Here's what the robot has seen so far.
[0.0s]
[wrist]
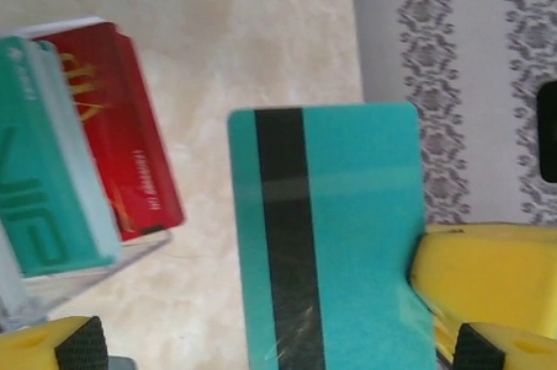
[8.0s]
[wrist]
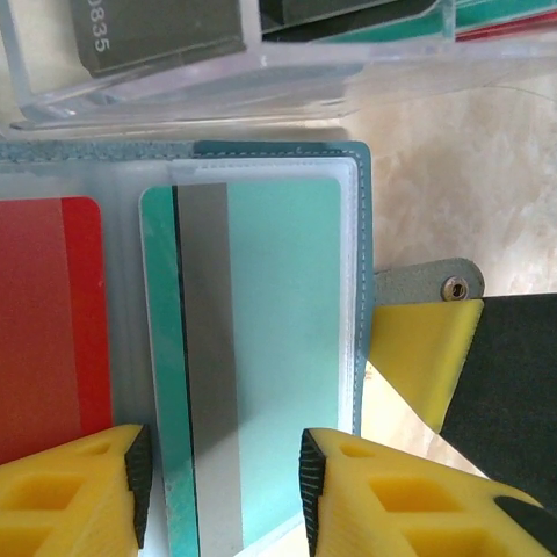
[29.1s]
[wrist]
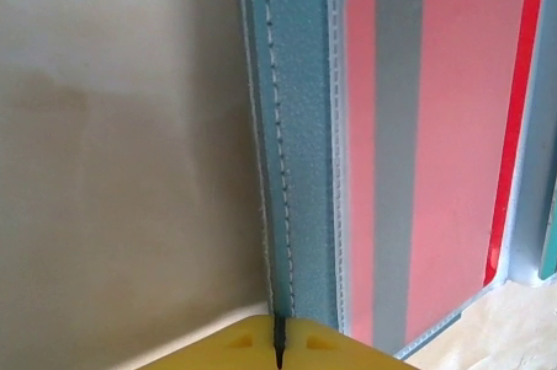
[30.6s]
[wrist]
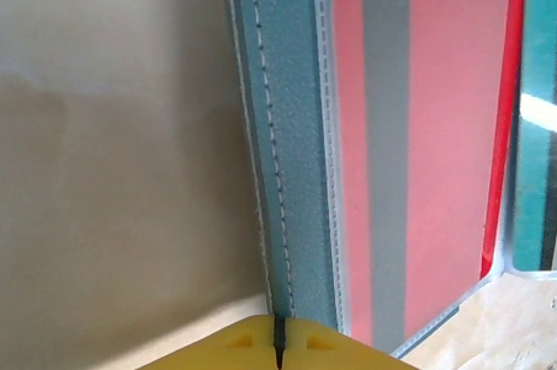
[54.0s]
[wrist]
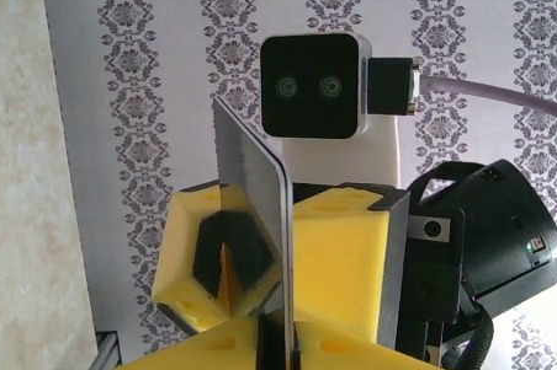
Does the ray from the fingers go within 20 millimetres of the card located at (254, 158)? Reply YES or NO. NO.
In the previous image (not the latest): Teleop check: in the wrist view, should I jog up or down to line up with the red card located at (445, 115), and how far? Target offset 40 millimetres up.
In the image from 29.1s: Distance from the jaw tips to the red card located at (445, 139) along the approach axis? Roughly 19 millimetres ahead of the tips.
